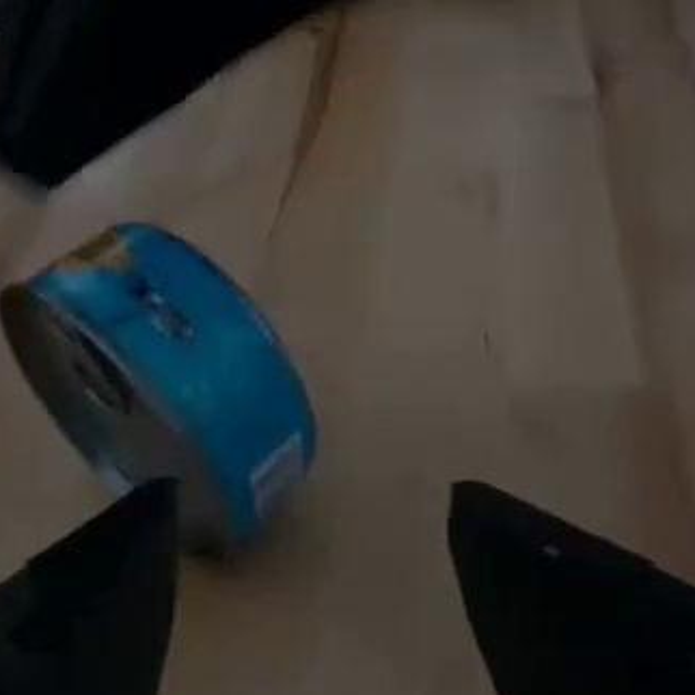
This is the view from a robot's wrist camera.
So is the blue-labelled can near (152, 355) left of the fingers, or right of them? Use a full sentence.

Relative to my fingers, the blue-labelled can near (152, 355) is on my left.

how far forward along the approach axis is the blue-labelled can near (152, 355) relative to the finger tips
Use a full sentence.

The remaining forward travel before the fingers are even with the blue-labelled can near (152, 355) is 1.2 in.

